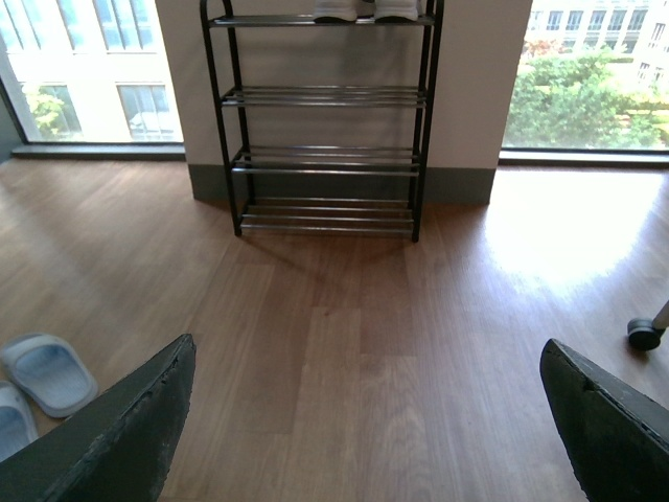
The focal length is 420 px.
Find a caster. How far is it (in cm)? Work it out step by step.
Pixel: (644, 337)
Endpoints: (643, 349), (646, 319)
Apparent span = sqrt((646 - 643)^2 + (349 - 319)^2) = 30 px
True span: about 6.0 cm
Distance = focal length * true span / apparent span = 420 * 6.0 / 30 = 84.0 cm
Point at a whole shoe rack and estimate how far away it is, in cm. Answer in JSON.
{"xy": [393, 219], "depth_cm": 120.8}
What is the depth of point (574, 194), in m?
1.339
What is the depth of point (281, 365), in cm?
76.3
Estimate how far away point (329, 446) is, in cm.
63.2
